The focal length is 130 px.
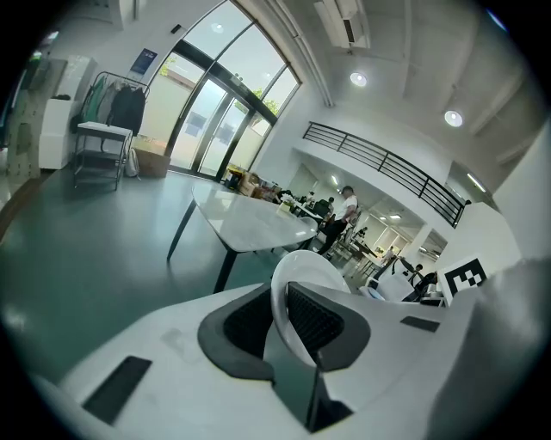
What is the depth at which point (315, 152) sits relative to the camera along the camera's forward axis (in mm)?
4195

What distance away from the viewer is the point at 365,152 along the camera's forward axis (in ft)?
11.038

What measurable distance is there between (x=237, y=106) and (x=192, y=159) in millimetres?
1772

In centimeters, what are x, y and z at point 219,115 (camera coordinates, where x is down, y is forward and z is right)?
(-253.6, 250.4, -140.8)

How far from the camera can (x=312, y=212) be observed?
2.662 meters

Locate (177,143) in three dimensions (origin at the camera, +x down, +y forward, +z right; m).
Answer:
(-1.728, 2.243, -2.248)

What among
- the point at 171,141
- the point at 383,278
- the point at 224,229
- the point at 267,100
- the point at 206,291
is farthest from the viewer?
the point at 267,100

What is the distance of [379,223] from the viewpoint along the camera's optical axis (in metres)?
6.377

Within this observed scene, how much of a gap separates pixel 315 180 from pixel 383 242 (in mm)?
5504

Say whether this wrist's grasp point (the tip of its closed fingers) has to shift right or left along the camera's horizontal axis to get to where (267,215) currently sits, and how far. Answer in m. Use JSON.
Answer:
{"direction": "left", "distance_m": 0.095}

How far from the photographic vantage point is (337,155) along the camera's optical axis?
12.579 ft

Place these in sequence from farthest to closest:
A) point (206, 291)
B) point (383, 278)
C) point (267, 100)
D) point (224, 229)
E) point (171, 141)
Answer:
point (267, 100)
point (383, 278)
point (171, 141)
point (206, 291)
point (224, 229)

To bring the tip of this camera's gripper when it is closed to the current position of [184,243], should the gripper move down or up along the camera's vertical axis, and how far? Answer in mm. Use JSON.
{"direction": "down", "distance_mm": 196}

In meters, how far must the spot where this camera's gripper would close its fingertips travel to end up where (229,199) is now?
0.892

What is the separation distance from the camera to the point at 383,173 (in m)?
3.145

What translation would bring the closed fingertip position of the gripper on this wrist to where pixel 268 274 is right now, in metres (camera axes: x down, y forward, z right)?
(0.598, 1.365, -0.126)

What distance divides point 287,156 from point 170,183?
4.012 meters

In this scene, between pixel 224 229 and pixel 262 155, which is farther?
pixel 262 155

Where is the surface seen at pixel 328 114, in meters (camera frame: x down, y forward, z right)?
(-4.059, 4.027, 1.933)

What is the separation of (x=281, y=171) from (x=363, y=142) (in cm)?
313.5

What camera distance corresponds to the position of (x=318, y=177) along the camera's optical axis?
7404 millimetres

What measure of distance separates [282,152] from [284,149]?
0.115 meters

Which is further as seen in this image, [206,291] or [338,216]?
[338,216]

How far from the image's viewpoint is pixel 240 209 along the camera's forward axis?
2.820 feet

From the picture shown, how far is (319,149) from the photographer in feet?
13.520

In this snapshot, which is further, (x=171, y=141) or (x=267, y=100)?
(x=267, y=100)

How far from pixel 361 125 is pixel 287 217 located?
471.0 cm
